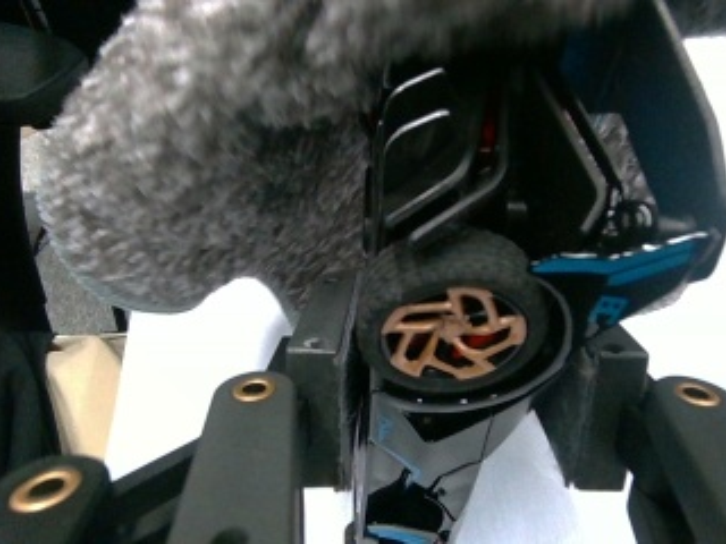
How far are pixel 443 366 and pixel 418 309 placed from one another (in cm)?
1.1

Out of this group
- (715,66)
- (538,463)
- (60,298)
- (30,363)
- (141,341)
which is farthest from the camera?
(60,298)

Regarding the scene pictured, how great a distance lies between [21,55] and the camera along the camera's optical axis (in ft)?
1.051

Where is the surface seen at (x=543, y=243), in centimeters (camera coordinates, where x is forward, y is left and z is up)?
(6.6, -2.5, 0.4)

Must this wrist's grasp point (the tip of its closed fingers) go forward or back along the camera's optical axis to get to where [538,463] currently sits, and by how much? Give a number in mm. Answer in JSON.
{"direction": "forward", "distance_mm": 57}

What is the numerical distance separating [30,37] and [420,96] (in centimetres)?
37.3

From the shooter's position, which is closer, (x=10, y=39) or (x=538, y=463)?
(x=538, y=463)

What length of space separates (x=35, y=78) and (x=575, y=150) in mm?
353

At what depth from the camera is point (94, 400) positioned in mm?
288

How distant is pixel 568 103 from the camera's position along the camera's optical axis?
0.205 ft

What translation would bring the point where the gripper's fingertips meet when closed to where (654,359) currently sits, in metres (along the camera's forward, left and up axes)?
(0.086, -0.105, -0.030)

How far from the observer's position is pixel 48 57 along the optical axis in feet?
1.069

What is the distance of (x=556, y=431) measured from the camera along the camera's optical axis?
81 millimetres

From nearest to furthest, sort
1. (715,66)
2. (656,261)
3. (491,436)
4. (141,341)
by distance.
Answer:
(656,261)
(491,436)
(141,341)
(715,66)

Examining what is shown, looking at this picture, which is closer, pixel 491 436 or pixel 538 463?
pixel 491 436

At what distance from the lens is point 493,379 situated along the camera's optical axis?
0.239 ft

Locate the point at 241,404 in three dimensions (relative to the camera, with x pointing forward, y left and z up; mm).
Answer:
(65, 16, -17)

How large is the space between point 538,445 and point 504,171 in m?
0.139

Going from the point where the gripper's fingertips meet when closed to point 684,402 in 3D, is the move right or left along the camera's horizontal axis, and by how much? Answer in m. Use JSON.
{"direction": "right", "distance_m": 0.026}

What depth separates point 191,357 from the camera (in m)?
0.201

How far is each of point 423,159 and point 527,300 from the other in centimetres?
2.4

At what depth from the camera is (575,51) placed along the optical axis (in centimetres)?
6.5

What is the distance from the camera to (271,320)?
0.213 metres

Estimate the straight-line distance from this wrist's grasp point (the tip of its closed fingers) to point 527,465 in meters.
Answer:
0.093

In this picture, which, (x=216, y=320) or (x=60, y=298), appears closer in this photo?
(x=216, y=320)

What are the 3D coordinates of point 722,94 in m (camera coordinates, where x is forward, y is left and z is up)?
(0.364, -0.280, 0.139)

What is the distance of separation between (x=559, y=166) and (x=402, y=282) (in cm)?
2.6
